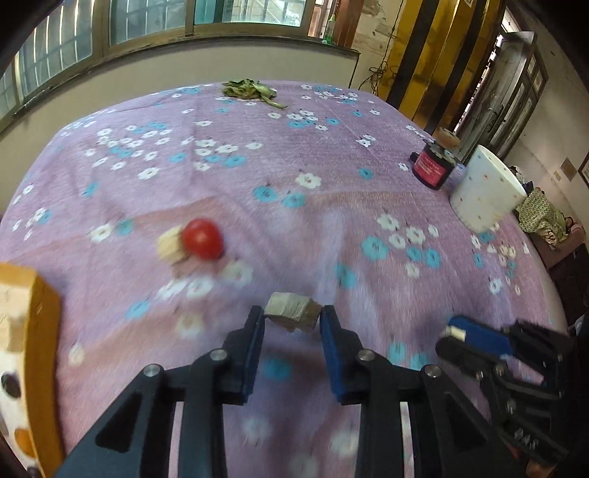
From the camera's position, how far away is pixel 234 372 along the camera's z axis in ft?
0.230

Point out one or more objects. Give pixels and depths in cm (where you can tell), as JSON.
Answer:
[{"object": "orange box", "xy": [33, 331]}, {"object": "pale tan fruit chunk", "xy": [293, 311], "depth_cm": 10.5}, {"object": "red tomato", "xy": [203, 238], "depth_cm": 14.6}]

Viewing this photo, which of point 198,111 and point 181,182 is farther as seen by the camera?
point 198,111

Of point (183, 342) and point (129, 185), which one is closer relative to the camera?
point (183, 342)

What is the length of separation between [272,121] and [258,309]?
30.3 cm

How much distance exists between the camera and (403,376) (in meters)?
0.066

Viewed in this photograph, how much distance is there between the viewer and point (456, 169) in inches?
12.95

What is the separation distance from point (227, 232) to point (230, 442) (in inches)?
6.05

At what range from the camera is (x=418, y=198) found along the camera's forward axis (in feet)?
0.838

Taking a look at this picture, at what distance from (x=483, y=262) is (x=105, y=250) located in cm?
42.3

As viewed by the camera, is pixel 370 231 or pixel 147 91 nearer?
pixel 370 231

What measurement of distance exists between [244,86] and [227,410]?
47.4cm

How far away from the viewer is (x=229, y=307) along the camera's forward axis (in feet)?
0.477

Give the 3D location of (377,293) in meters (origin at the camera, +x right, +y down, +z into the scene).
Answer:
(0.070, 0.032, 0.170)

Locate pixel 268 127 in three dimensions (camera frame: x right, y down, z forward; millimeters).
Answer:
(-32, -182, 290)

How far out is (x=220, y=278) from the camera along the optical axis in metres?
0.154

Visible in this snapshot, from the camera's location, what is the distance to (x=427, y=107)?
89.6 cm

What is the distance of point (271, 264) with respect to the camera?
0.168m
